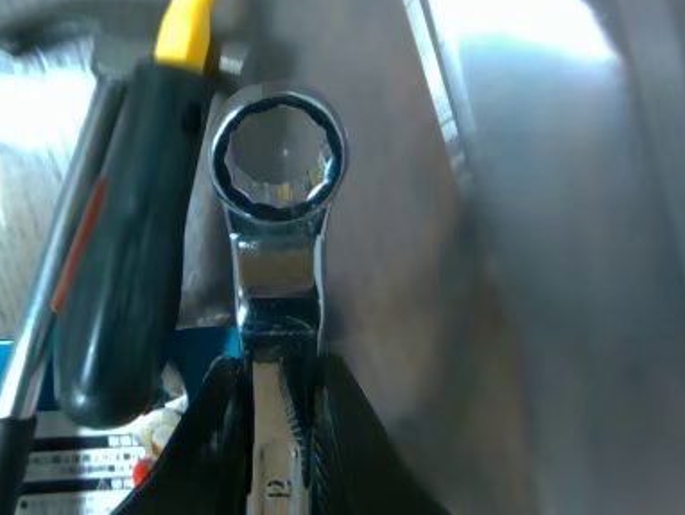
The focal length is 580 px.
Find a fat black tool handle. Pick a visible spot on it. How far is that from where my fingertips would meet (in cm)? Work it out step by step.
Where the fingertips would meet: pixel (266, 403), depth ≈ 9.5 cm
Fat black tool handle: pixel (122, 293), depth ≈ 11.0 cm
Ahead = object depth − fingertip depth = 11.0 − 9.5 = 1.5 cm
Right of the fingertips ≈ -2.7 cm
Down from the fingertips ≈ -1.5 cm
Distance = √(ahead² + right² + down²) = √(1.5² + (-2.7)² + (-1.5)²) = 3.4 cm
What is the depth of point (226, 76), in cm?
14.5
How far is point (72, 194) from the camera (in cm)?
12.4
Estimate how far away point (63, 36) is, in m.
0.157
